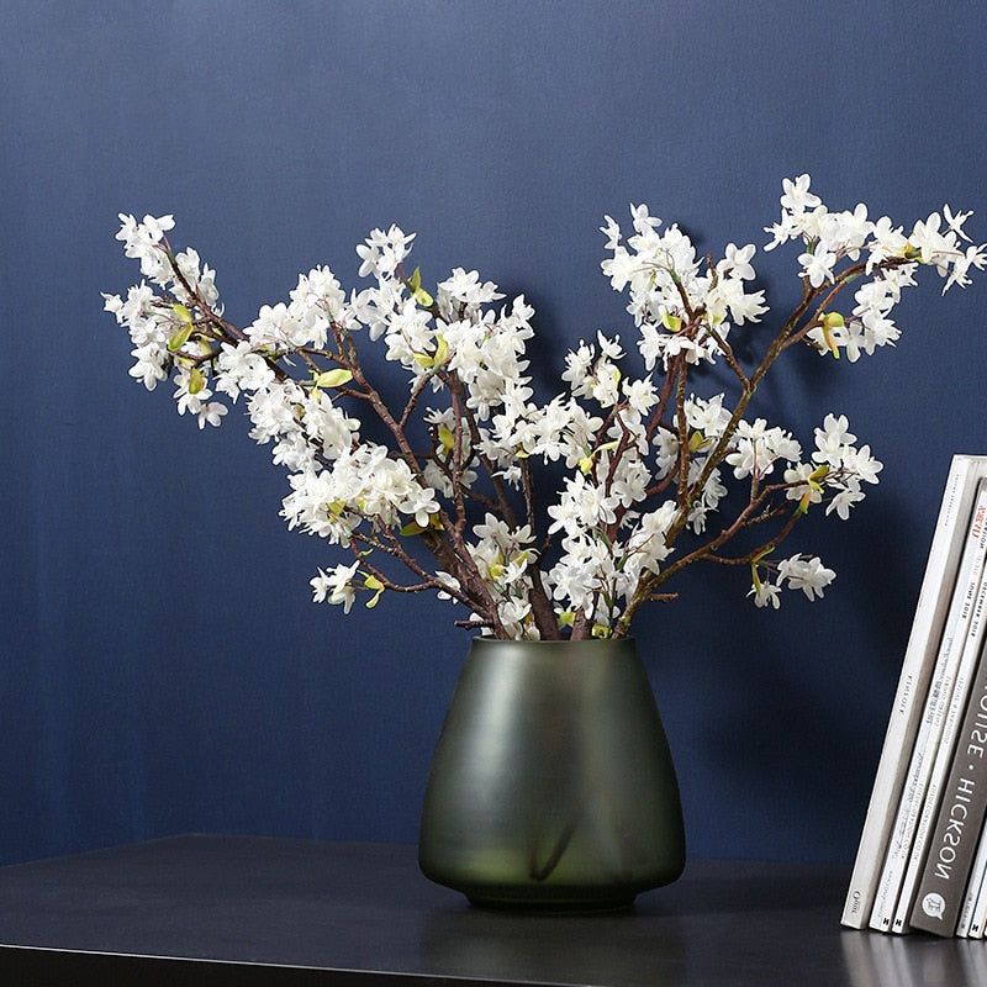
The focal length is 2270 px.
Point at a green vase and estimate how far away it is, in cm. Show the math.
Location: (552, 779)
Endpoints: (549, 907), (557, 643)
Apparent size = sqrt((557 - 549)^2 + (907 - 643)^2) = 264 px
Real size ≈ 17.4 cm
Depth = focal length * real size / apparent size = 2270 * 17.4 / 264 = 149.6 cm
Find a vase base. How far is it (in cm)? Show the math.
Location: (553, 904)
Endpoints: (466, 900), (633, 906)
Apparent size = sqrt((633 - 466)^2 + (906 - 900)^2) = 167 px
Real size ≈ 11.0 cm
Depth = focal length * real size / apparent size = 2270 * 11.0 / 167 = 149.5 cm
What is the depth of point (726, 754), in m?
1.67
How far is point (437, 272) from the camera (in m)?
1.76
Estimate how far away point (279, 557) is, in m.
1.80
